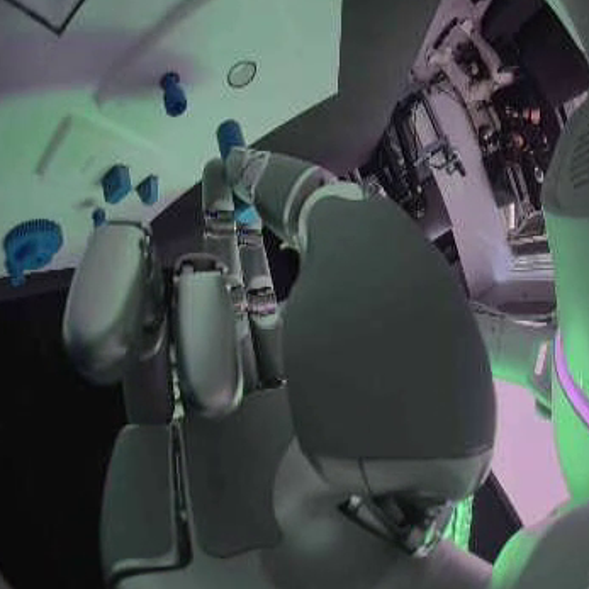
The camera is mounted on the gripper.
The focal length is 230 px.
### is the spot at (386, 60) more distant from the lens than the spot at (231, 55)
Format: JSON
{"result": true}

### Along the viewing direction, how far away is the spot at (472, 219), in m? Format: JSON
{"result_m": 2.23}

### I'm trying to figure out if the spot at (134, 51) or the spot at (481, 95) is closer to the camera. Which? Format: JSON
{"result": "spot at (134, 51)"}

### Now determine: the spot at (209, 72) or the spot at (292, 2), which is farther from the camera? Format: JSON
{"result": "spot at (209, 72)"}

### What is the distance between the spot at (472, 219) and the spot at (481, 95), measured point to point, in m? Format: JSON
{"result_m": 1.19}

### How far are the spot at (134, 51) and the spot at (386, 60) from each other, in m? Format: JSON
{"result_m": 0.24}

